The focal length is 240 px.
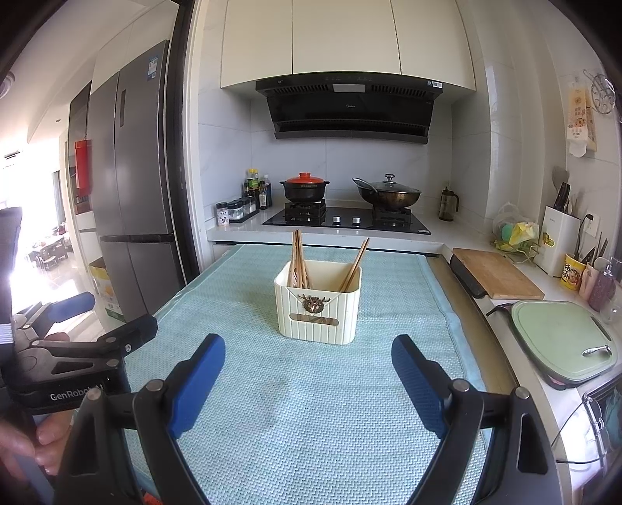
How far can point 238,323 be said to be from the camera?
1.750ft

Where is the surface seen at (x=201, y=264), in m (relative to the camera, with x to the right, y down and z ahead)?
(-0.496, -0.019, 1.047)

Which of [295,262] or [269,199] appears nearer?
[295,262]

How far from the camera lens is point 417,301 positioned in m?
0.59

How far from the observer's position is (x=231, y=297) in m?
0.63

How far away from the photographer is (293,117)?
3.714ft

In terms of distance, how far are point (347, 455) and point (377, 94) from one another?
136.7 cm

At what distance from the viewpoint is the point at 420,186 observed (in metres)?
1.28

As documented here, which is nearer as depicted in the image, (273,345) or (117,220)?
(273,345)

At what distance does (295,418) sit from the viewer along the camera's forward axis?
1.036 feet

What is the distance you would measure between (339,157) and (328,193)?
234 mm

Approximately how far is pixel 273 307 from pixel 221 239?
0.59m

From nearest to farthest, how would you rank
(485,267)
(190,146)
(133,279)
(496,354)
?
(496,354) < (485,267) < (190,146) < (133,279)

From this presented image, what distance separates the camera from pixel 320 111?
1.08 metres

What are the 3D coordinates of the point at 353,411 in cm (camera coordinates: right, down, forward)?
(7.3, 22.5, 32.3)

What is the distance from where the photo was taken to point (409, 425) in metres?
0.28

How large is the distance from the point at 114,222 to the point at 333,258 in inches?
52.59
